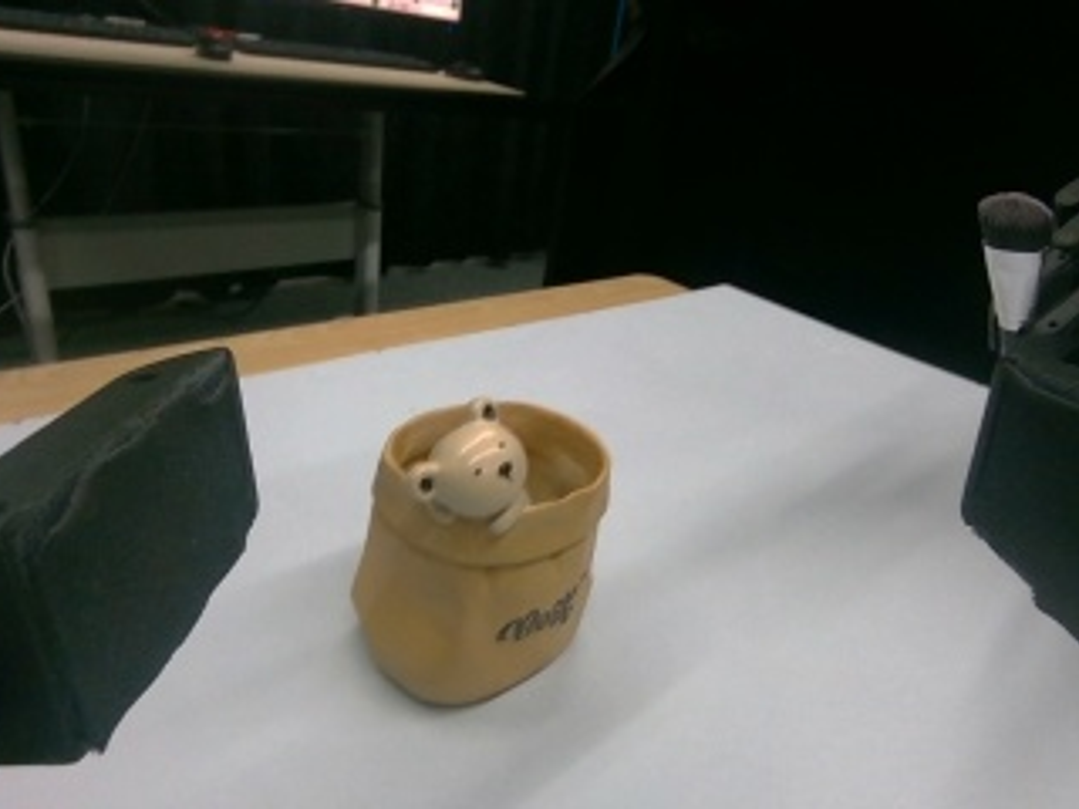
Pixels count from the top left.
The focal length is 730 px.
width of the cup? Tell me briefly.
Just about 7.7 centimeters.
Say how far the brush at (1009, 254) is from the cup at (487, 557). Tell me briefly.
Around 19.7 centimeters.
Length of the cup? Tell me briefly.
About 10.8 centimeters, I think.
